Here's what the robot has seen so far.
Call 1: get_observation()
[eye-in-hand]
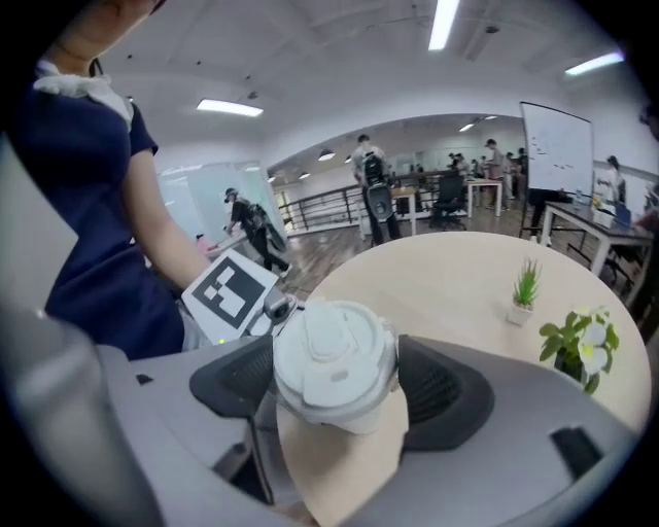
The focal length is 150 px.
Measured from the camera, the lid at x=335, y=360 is 0.08 m away.
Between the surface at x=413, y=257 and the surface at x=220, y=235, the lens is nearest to the surface at x=413, y=257.
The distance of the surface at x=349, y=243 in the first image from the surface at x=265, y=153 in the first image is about 3.09 m.
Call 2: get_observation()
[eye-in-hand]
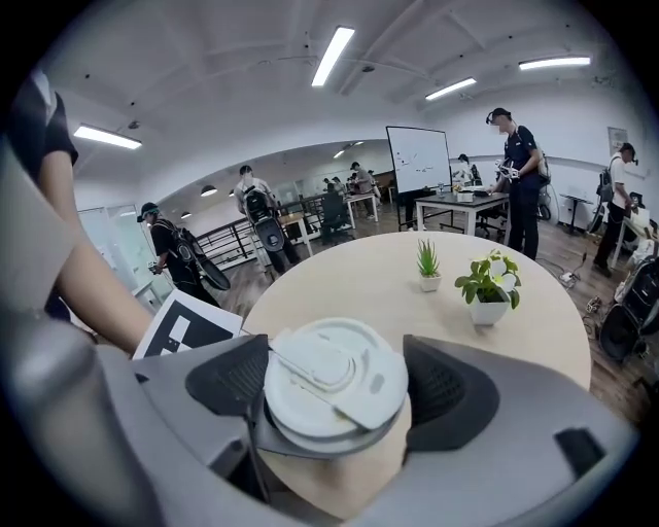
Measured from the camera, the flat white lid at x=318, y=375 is 0.06 m away.
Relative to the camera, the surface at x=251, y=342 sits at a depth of 0.07 m.
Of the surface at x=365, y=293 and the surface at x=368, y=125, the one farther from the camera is the surface at x=368, y=125.
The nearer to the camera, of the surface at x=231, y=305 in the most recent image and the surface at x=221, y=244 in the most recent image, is the surface at x=231, y=305 in the most recent image.
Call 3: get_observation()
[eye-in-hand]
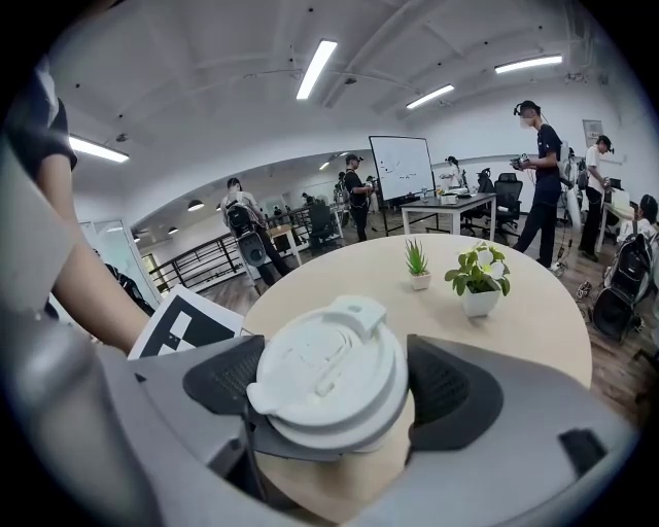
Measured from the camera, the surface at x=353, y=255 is 0.73 m away.
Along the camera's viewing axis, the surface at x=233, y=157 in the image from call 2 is 2.37 m out.
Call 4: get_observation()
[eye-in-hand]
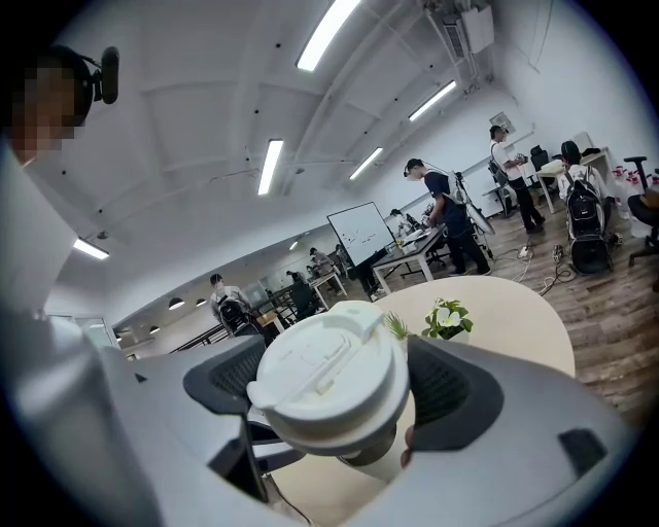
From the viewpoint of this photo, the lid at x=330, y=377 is 0.06 m away.
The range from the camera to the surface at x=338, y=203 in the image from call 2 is 3.06 m.
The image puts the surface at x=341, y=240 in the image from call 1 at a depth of 3.14 m.
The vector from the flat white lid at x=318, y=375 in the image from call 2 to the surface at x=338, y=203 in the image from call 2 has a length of 3.25 m.
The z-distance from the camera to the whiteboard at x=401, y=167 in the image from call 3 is 1.88 m.
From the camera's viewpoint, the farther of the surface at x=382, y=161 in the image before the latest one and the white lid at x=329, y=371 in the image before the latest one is the surface at x=382, y=161 in the image before the latest one.
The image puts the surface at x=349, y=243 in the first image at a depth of 2.88 m.
